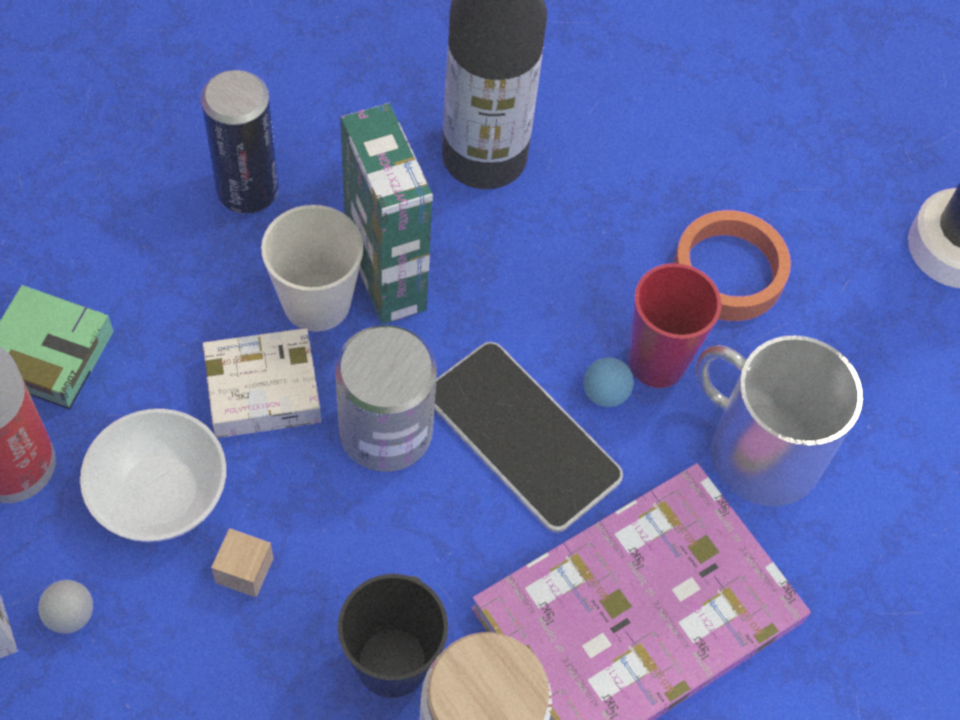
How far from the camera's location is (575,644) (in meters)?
1.112

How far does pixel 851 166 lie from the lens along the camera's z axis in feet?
4.464

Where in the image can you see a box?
(53, 343)

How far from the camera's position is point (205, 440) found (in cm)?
117.1

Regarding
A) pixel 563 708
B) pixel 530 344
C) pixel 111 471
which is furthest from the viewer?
pixel 530 344

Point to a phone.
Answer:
(525, 437)

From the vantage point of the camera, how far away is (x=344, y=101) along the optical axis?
1363 mm

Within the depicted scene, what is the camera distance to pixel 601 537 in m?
1.153

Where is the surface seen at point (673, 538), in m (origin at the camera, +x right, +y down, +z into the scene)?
(0.147, 0.135, 1.156)

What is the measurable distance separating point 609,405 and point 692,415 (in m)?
0.072

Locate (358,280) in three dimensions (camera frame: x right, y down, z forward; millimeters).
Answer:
(-102, -67, 1276)

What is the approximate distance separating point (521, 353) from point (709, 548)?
22.6 centimetres

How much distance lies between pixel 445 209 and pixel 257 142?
0.183 metres

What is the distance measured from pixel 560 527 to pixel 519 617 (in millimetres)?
87

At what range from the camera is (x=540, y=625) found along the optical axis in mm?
1117

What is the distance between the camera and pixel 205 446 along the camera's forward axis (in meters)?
1.174

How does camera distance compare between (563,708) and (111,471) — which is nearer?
(563,708)

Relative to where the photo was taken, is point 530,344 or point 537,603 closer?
point 537,603

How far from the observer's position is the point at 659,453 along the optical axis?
121.6 centimetres
